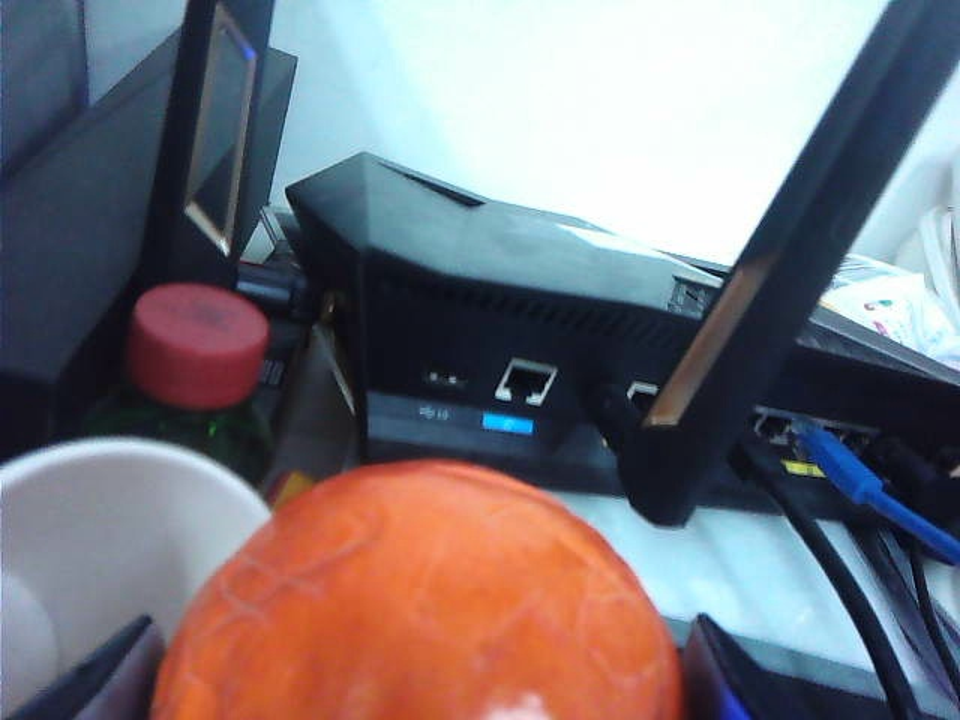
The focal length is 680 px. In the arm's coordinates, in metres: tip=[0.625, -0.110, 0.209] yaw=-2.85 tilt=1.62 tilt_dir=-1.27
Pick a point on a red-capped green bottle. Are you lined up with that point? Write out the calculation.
Red-capped green bottle: pixel (195, 353)
Spot straight below the gripper: (425, 623)
Offset right in the picture ≈ -0.055 m
Offset up in the picture ≈ 0.061 m
Picture right, in the arm's axes = (cos(yaw), sin(yaw)) = (cos(-2.85), sin(-2.85)) = (-0.958, -0.287)
Picture up, in the arm's axes = (-sin(yaw), cos(yaw)) = (0.287, -0.958)
Move = offset right · picture right + offset up · picture up = -0.055 · (-0.958, -0.287) + 0.061 · (0.287, -0.958) = (0.070, -0.043) m
New position = tip + move = (0.625, -0.110) + (0.070, -0.043) = (0.695, -0.153) m
Length of the move = √(0.070² + (-0.043)²) = 0.082 m
Lined up (within 0.02 m)? 0.082 ≥ 0.02, so no
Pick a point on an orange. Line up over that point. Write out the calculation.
Orange: pixel (420, 600)
Spot straight below the gripper: (425, 623)
Offset right in the picture ≈ -0.002 m
Offset up in the picture ≈ -0.012 m, after correcting for the viewing angle (in raw pixels, the point is above the landing spot)
Picture right, in the arm's axes = (cos(yaw), sin(yaw)) = (cos(-2.85), sin(-2.85)) = (-0.958, -0.287)
Picture up, in the arm's axes = (-sin(yaw), cos(yaw)) = (0.287, -0.958)
Move = offset right · picture right + offset up · picture up = -0.002 · (-0.958, -0.287) + (-0.012) · (0.287, -0.958) = (-0.002, 0.012) m
New position = tip + move = (0.625, -0.110) + (-0.002, 0.012) = (0.623, -0.098) m
Length of the move = √((-0.002)² + 0.012²) = 0.012 m
Lined up before the move (within 0.02 m)? 0.012 < 0.02, so yes
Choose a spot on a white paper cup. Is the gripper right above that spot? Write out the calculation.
White paper cup: pixel (90, 527)
Spot straight below the gripper: (425, 623)
Offset right in the picture ≈ -0.059 m
Offset up in the picture ≈ 0.026 m
Picture right, in the arm's axes = (cos(yaw), sin(yaw)) = (cos(-2.85), sin(-2.85)) = (-0.958, -0.287)
Picture up, in the arm's axes = (-sin(yaw), cos(yaw)) = (0.287, -0.958)
Move = offset right · picture right + offset up · picture up = -0.059 · (-0.958, -0.287) + 0.026 · (0.287, -0.958) = (0.064, -0.008) m
New position = tip + move = (0.625, -0.110) + (0.064, -0.008) = (0.689, -0.118) m
Length of the move = √(0.064² + (-0.008)²) = 0.064 m
Lined up (within 0.02 m)? 0.064 ≥ 0.02, so no
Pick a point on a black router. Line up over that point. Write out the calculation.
Black router: pixel (510, 329)
Spot straight below the gripper: (425, 623)
Offset right in the picture ≈ 0.014 m
Offset up in the picture ≈ 0.099 m
Picture right, in the arm's axes = (cos(yaw), sin(yaw)) = (cos(-2.85), sin(-2.85)) = (-0.958, -0.287)
Picture up, in the arm's axes = (-sin(yaw), cos(yaw)) = (0.287, -0.958)
Move = offset right · picture right + offset up · picture up = 0.014 · (-0.958, -0.287) + 0.099 · (0.287, -0.958) = (0.015, -0.099) m
New position = tip + move = (0.625, -0.110) + (0.015, -0.099) = (0.640, -0.209) m
Length of the move = √(0.015² + (-0.099)²) = 0.100 m
Lined up before the move (within 0.02 m)? 0.100 ≥ 0.02, so no
